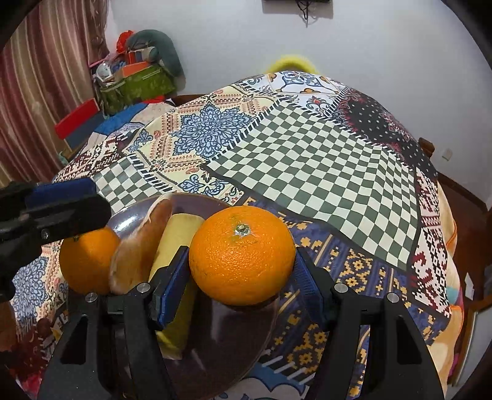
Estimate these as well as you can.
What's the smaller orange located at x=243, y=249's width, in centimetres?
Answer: 6 centimetres.
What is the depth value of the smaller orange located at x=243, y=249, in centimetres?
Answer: 9 centimetres.
